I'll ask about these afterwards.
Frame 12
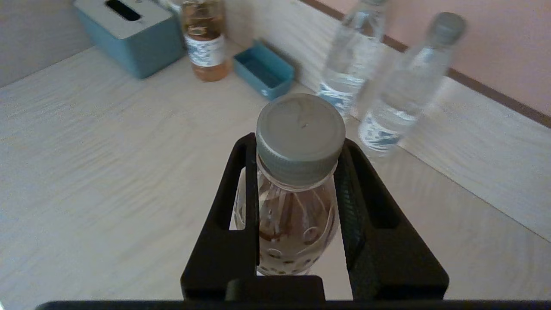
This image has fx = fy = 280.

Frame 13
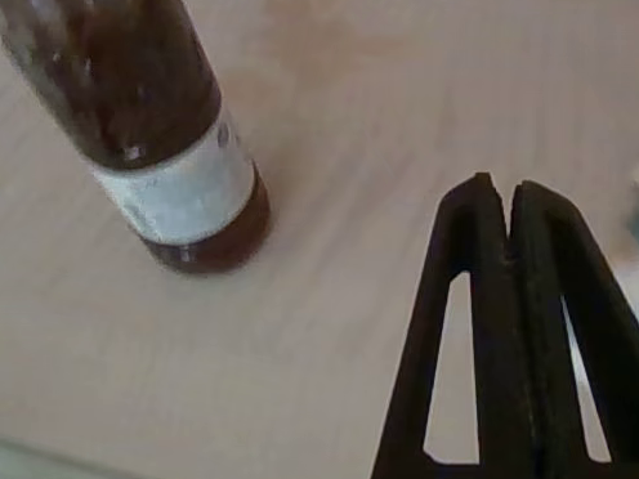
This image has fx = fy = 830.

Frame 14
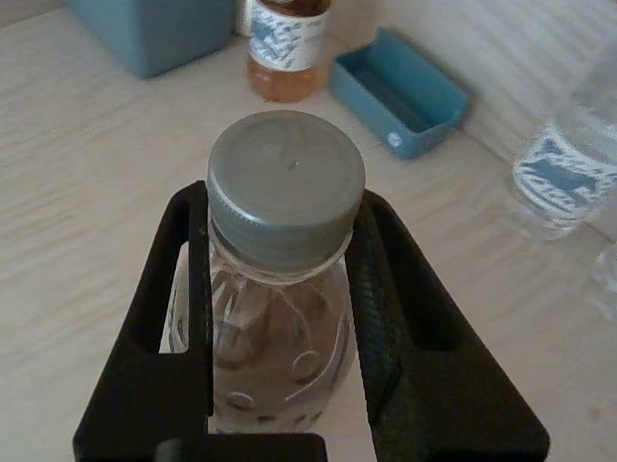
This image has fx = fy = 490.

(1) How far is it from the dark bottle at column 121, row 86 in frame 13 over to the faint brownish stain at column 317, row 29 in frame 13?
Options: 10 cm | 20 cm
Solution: 20 cm
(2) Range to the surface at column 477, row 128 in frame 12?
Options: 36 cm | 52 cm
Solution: 36 cm
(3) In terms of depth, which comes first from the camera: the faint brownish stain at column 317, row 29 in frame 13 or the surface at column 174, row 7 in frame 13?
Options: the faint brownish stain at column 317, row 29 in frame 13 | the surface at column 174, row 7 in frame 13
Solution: the surface at column 174, row 7 in frame 13
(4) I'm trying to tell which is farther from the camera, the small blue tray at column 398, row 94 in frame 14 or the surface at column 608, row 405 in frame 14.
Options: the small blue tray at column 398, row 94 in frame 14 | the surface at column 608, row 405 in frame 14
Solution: the small blue tray at column 398, row 94 in frame 14
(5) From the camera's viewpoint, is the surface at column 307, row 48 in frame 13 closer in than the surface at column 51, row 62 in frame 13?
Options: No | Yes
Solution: No
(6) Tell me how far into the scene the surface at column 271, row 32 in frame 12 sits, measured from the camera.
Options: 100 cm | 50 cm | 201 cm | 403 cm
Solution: 50 cm
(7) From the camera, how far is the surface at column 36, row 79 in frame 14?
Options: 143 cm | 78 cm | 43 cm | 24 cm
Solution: 43 cm
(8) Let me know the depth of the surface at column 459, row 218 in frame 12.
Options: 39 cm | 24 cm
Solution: 39 cm
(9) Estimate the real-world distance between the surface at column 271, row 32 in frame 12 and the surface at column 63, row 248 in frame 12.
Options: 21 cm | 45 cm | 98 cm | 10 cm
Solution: 45 cm
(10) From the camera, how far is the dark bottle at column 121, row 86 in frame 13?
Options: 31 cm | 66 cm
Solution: 31 cm
